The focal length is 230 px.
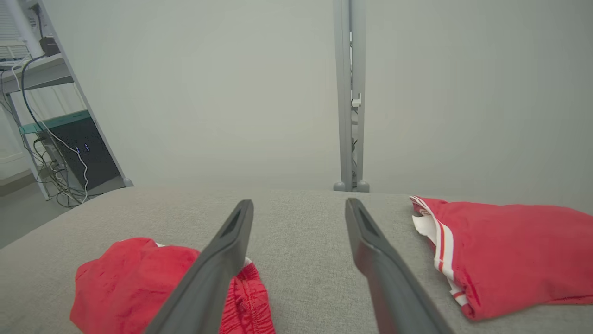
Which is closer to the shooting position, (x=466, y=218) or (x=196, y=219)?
(x=466, y=218)

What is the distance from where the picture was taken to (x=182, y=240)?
338 millimetres

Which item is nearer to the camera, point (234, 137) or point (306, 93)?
point (306, 93)

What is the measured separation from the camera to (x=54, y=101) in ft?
6.045

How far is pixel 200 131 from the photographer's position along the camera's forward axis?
0.774 meters

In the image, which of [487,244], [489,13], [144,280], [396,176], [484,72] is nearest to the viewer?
[144,280]

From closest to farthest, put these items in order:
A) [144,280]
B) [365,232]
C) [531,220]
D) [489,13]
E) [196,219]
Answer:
1. [365,232]
2. [144,280]
3. [531,220]
4. [196,219]
5. [489,13]

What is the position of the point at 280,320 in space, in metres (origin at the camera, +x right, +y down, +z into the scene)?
(-0.015, 0.126, 0.213)

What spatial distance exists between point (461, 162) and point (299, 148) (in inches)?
17.57

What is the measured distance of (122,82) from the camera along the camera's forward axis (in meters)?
0.763

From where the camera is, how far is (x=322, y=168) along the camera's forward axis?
0.714m

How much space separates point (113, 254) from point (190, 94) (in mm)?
606

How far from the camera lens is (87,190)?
4.315 ft

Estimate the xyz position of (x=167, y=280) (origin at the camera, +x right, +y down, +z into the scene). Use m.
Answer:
(-0.113, 0.084, 0.198)

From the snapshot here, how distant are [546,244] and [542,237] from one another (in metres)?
0.012

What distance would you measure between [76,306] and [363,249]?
11.63 inches

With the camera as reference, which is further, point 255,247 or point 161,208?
point 161,208

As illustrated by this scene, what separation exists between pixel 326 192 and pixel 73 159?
4.874 ft

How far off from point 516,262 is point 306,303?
0.677 ft

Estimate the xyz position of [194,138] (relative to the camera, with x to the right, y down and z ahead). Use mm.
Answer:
(-355, -167, 793)

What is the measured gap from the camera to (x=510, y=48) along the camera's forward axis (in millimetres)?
457

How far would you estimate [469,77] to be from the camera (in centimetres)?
50.5

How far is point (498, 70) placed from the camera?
48.1 cm
